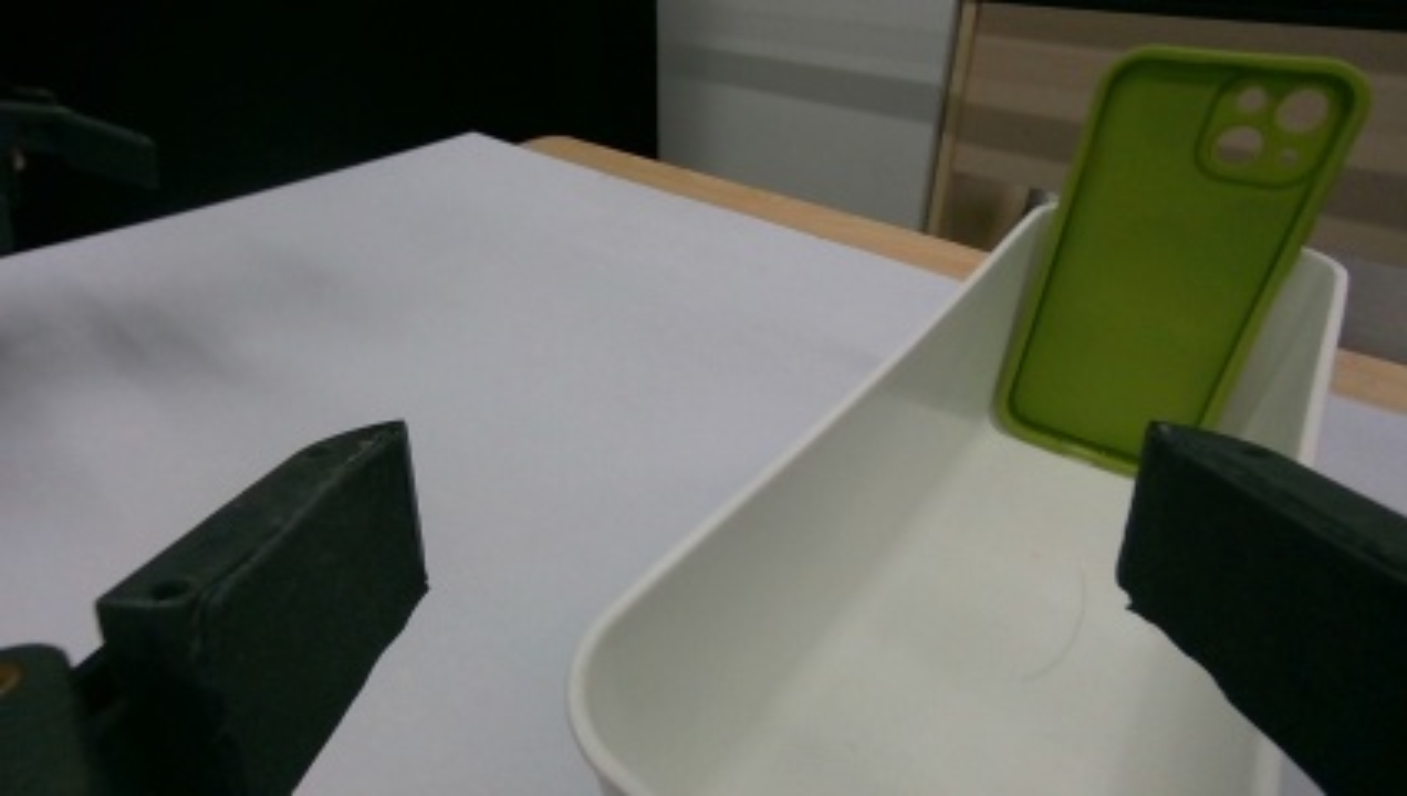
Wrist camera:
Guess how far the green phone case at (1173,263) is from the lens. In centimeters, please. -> 26.3 centimeters
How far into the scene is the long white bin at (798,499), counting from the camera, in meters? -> 0.174 meters
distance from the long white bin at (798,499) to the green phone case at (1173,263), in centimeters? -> 18.9 centimeters
